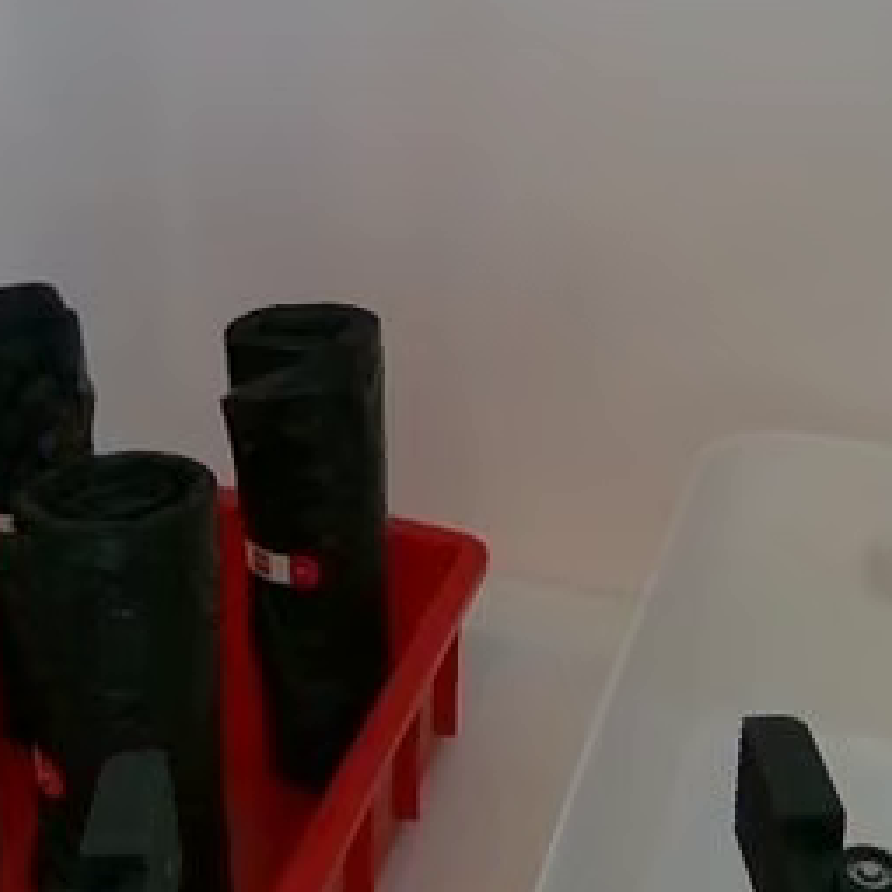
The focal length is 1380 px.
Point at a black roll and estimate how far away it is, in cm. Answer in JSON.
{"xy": [302, 407], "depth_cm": 39.8}
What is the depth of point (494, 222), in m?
0.54
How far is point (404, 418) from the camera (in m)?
0.59
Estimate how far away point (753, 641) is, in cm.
48.1
